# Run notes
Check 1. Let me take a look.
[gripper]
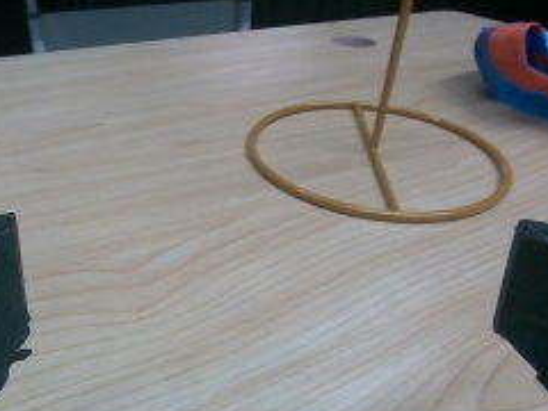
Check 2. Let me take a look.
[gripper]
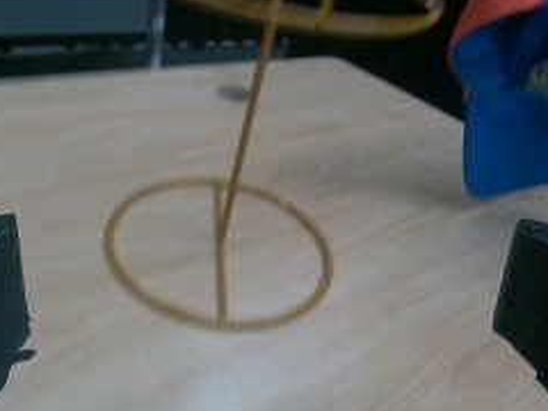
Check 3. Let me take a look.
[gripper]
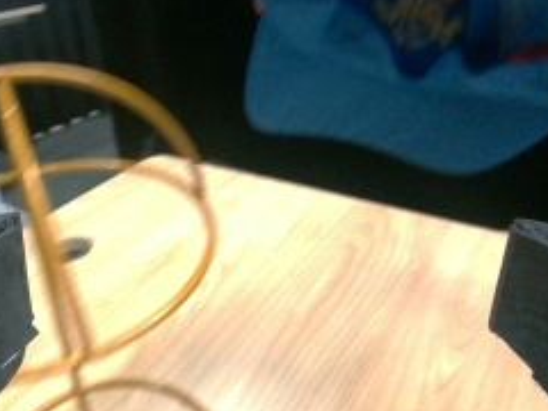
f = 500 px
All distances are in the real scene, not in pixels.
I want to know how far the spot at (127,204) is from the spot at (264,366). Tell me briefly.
Close to 31.6 cm.
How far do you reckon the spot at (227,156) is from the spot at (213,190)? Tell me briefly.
Approximately 132.9 cm.
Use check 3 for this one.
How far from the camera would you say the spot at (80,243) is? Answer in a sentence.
I'd say 53.9 cm.
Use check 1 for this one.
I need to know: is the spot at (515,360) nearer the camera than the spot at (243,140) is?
Yes
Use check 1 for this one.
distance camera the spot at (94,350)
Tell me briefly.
Looks like 17.3 cm.
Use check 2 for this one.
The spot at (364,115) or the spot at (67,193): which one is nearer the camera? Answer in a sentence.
The spot at (67,193) is closer to the camera.
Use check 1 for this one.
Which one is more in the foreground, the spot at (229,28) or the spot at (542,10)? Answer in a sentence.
The spot at (542,10) is the nearer one.
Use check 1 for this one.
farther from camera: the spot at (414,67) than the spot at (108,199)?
Yes
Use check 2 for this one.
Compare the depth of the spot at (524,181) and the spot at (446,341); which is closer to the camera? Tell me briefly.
The spot at (446,341), I think.
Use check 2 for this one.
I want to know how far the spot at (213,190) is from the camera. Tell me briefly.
Roughly 40.8 cm.
